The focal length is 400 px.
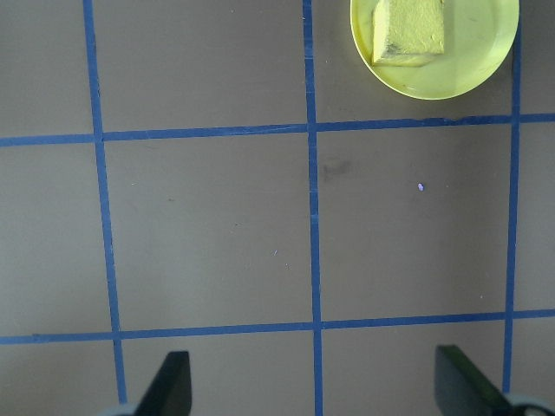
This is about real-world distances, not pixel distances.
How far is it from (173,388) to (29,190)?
1.430 feet

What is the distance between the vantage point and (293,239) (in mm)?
478

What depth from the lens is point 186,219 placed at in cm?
47.3

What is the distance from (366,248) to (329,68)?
0.214 meters

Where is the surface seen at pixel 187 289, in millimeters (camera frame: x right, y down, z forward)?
(-112, 99, 484)

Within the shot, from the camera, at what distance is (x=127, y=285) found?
482 millimetres

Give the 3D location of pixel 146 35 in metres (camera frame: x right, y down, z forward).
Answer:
(-0.150, -0.191, 0.445)

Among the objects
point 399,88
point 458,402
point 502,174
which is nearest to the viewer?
point 458,402

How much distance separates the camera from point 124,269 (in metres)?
0.479

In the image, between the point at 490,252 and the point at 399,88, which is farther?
the point at 490,252

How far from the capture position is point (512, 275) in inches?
19.26

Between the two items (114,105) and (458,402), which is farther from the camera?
(114,105)

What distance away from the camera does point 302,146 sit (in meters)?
0.464

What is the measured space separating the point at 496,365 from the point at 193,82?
19.92 inches

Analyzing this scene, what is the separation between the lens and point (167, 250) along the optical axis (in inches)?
18.78

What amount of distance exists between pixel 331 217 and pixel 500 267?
217 millimetres

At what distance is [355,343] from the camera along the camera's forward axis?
0.497m

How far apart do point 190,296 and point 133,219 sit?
0.114m

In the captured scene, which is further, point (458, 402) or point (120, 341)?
point (120, 341)

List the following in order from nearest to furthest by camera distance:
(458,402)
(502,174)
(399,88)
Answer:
(458,402), (399,88), (502,174)

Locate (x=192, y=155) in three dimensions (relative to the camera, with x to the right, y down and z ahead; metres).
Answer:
(-0.102, -0.060, 0.463)

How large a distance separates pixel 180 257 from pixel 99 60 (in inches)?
9.53

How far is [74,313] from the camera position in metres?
0.485
